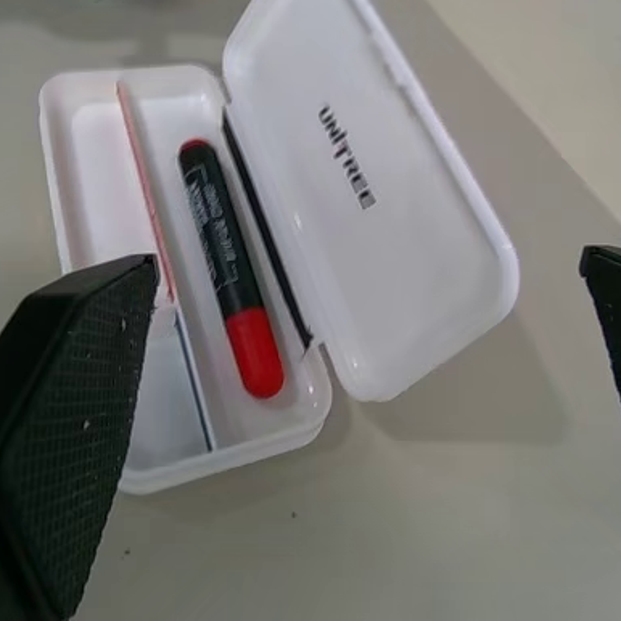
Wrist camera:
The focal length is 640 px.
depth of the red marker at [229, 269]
25.1 centimeters
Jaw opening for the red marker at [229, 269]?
1.7 centimeters
